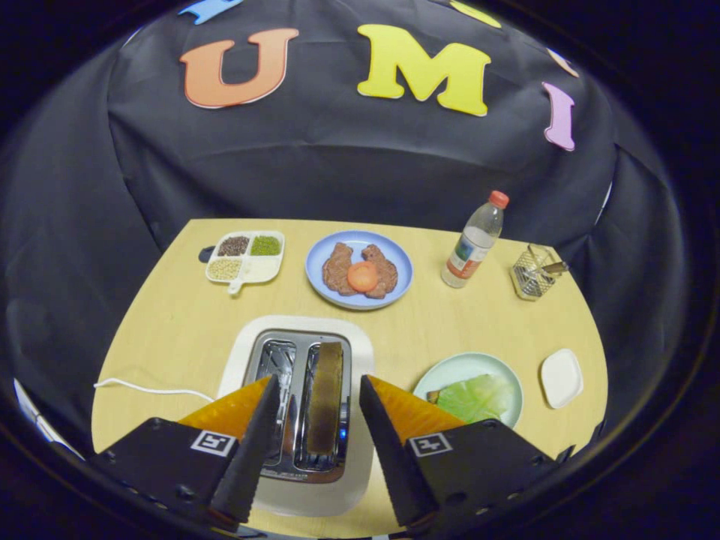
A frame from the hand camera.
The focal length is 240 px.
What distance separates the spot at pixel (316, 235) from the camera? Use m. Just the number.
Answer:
0.537
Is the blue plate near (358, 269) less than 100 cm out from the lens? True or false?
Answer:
True.
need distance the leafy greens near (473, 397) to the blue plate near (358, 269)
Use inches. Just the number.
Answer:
12.7
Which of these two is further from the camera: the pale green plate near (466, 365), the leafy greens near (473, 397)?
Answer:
pale green plate
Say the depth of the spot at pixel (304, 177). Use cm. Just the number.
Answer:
59.2
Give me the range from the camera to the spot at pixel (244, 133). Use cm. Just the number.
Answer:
45.9
